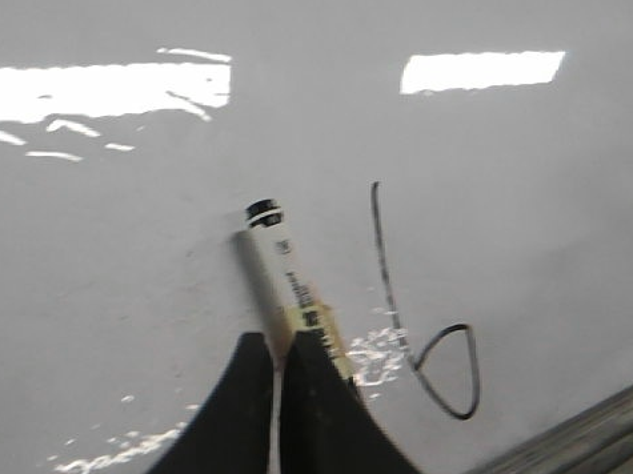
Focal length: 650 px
Question: Say the depth of pixel (267, 147).
Answer: 0.309m

Question: depth of pixel (344, 160)
Answer: 0.334m

Question: If I drew a straight line from pixel (147, 238) to pixel (49, 426), how long would it be?
Answer: 0.077m

Question: Guess how far pixel (449, 256) is from the lens.
Answer: 0.357m

Question: what depth is pixel (49, 426) at
Answer: 0.225m

Question: Along the viewing direction, how far away is pixel (307, 297)?
Answer: 0.272m

Question: How far off is pixel (93, 282) from pixel (449, 256)?
Answer: 0.191m

Question: Tell me how far into the scene pixel (93, 282) sits, measured from the camera.
Answer: 0.246m

